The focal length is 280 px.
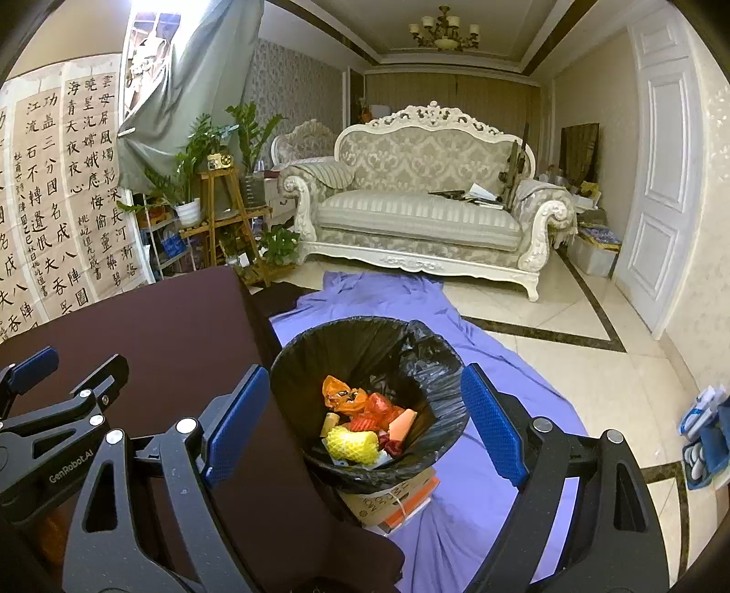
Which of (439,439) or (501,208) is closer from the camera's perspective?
(439,439)

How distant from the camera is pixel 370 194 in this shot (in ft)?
5.652

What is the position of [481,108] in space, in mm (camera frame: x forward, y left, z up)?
(4080, -2146, 3485)

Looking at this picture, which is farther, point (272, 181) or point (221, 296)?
point (272, 181)

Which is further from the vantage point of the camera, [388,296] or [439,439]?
[388,296]

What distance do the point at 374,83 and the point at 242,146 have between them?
15.542 feet

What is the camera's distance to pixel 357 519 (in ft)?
1.260

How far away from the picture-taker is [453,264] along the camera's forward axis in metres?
1.600

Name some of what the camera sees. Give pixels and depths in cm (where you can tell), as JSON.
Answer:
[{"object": "blue pouch", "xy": [702, 438]}, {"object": "ornate sofa", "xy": [419, 200], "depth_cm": 158.5}, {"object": "black bag", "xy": [365, 346], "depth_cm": 46.6}, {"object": "dark brown table", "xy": [173, 337], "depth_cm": 30.5}, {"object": "purple cloth", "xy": [479, 356]}, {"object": "yellow foam net", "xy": [353, 444]}]

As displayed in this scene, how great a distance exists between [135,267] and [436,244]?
1.646m

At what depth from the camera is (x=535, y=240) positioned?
4.435 feet

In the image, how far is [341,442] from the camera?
355mm

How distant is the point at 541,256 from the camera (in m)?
1.372

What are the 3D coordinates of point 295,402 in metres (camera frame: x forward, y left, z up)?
(0.384, 0.104, -0.158)

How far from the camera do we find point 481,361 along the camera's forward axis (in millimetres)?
1105

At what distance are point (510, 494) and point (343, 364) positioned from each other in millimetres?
634

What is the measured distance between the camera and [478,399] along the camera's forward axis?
95 millimetres
